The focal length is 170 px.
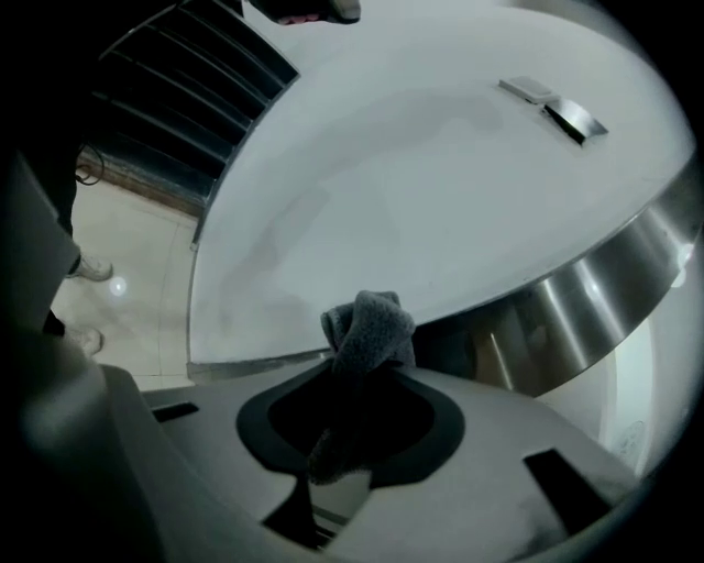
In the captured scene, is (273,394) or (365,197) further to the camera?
(365,197)

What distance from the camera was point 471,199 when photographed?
0.483 feet

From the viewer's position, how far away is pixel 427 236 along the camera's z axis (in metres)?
0.166

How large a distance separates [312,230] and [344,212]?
0.061 m

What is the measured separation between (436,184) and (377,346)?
0.193 metres

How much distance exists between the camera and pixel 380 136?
234 millimetres

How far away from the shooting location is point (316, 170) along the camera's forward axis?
300mm

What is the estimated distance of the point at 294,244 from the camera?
271 mm

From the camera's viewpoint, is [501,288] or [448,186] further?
[448,186]

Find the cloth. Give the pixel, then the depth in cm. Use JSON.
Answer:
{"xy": [369, 329], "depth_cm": 9.0}

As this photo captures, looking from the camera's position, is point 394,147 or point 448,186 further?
point 394,147

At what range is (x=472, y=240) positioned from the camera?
5.56 inches

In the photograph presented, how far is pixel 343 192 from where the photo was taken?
0.806ft

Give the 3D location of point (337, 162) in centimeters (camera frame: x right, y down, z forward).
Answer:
(-2.9, -21.5, 27.4)

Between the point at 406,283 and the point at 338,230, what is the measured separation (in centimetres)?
12.5

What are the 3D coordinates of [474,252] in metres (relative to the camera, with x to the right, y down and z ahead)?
(0.118, -0.023, 0.138)

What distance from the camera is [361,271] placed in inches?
7.80
